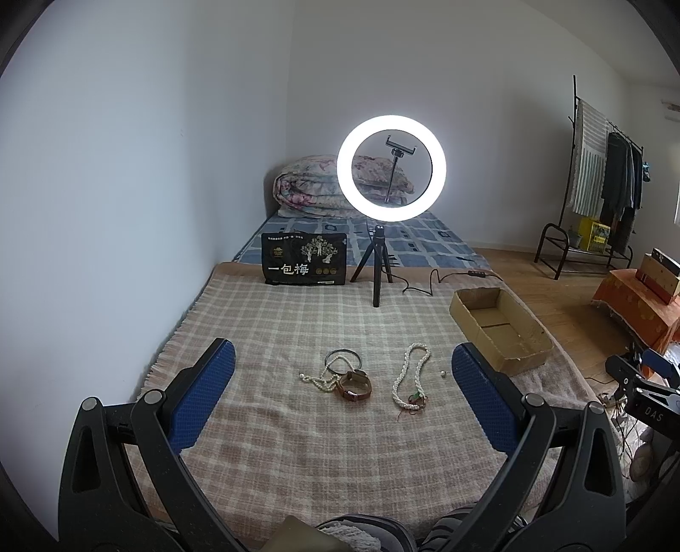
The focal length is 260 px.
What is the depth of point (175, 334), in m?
0.493
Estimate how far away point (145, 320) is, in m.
0.420
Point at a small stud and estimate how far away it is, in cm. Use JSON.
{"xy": [444, 374], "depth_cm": 45.4}
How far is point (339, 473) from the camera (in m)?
0.286
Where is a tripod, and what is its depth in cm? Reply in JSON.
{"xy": [378, 271], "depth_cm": 68.0}
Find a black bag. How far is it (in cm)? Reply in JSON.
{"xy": [304, 265], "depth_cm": 72.4}
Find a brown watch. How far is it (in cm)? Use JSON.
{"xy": [353, 385], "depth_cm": 43.7}
